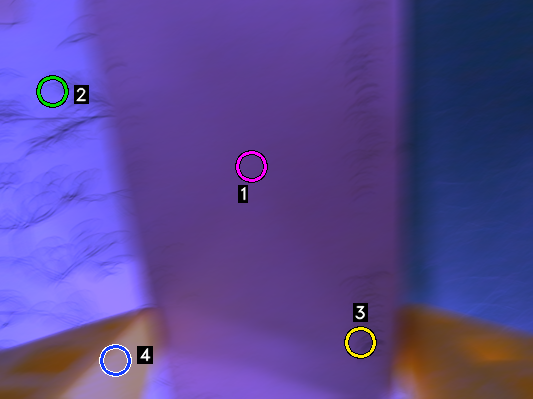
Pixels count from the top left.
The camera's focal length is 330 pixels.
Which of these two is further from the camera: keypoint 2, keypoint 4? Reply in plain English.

Probably keypoint 2.

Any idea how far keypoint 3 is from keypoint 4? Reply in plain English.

About 5.9 cm, straight-line.

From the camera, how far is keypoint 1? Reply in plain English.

Estimated at 7.6 cm.

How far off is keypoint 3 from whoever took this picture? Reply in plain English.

8.3 cm or so.

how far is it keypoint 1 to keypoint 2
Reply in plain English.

Around 7.1 cm, point to point.

